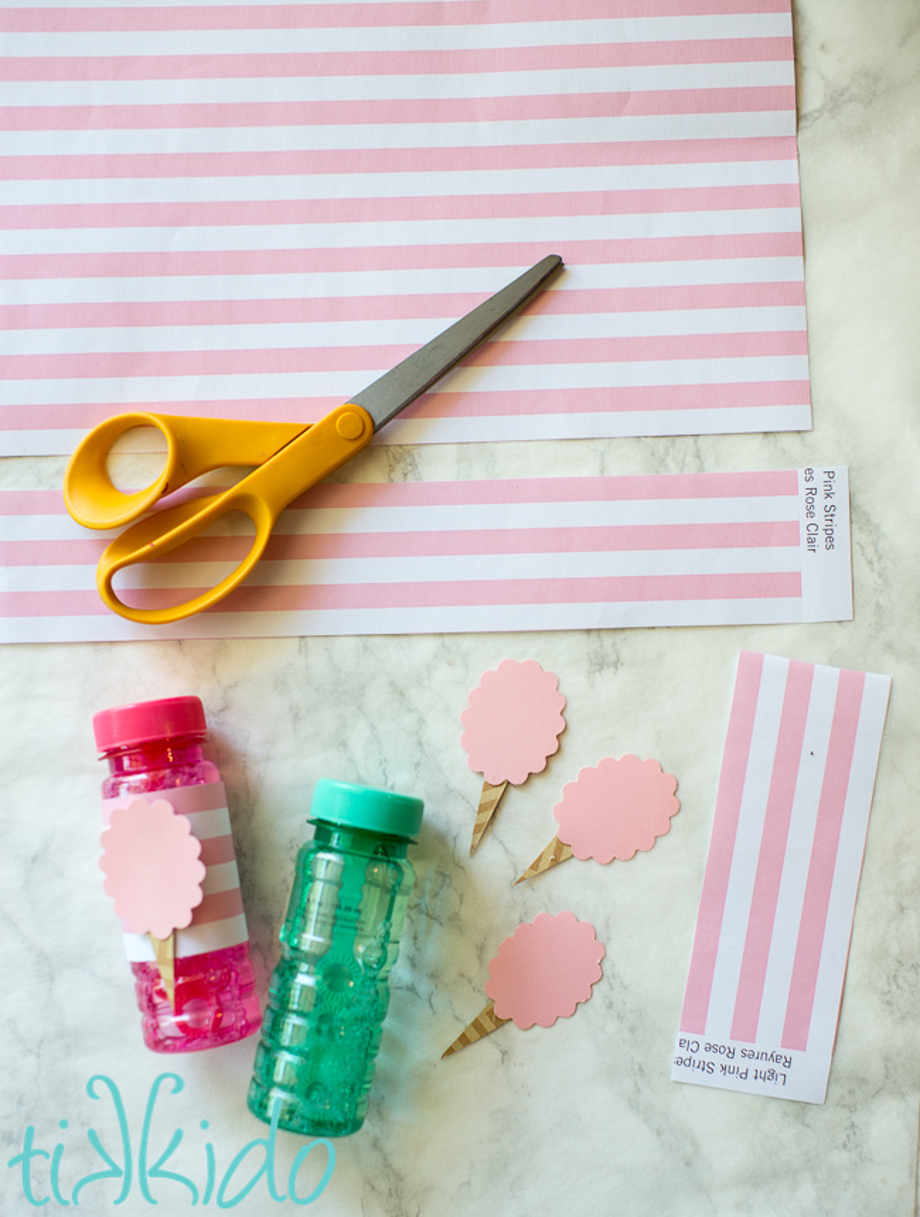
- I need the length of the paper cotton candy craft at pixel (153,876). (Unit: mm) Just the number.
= 74
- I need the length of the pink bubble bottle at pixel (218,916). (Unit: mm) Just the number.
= 126
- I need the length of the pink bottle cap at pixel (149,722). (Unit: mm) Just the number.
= 39
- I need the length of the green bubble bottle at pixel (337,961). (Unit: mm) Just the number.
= 127
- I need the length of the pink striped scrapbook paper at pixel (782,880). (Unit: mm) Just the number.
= 166
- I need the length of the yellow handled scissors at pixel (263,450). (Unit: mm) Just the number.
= 208
